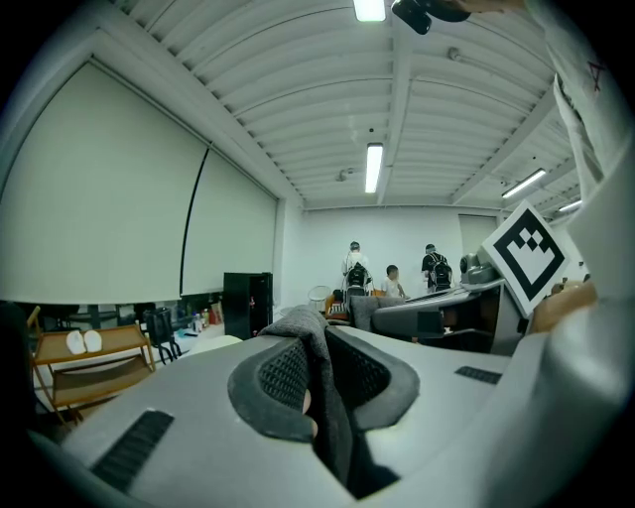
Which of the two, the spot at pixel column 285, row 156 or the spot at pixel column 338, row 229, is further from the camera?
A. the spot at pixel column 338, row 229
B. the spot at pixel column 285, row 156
A
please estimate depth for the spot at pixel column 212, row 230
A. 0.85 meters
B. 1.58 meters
B
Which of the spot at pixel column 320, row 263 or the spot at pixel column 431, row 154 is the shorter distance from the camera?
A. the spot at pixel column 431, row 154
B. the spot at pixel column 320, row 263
A
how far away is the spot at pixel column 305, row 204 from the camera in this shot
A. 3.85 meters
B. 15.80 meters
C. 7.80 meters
A
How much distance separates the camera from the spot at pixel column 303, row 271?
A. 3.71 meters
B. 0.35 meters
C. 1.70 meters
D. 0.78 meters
A
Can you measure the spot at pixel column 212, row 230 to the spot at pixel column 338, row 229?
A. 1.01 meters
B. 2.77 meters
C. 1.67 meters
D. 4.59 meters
B
